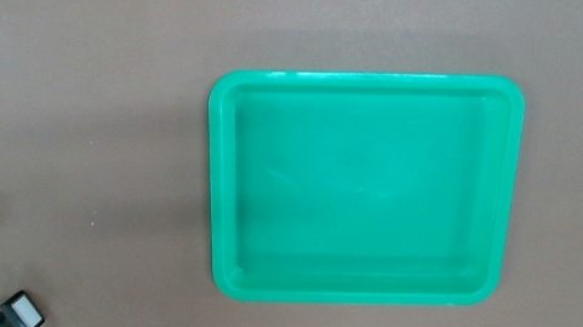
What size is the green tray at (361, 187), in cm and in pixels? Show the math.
Real span ~ 33.1 cm
Edges: (210, 184), (512, 191)
Apparent span = sqrt((512 - 210)**2 + (191 - 184)**2) = 302 px
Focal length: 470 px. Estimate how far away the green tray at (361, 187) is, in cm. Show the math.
Distance from the camera = focal length * real span / apparent span = 470 * 33.1 / 302 = 51.5 cm
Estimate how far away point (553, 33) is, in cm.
49.2
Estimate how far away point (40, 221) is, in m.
0.558
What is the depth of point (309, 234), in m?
0.557
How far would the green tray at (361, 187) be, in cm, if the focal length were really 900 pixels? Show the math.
Distance from the camera = focal length * real span / apparent span = 900 * 33.1 / 302 = 98.6 cm
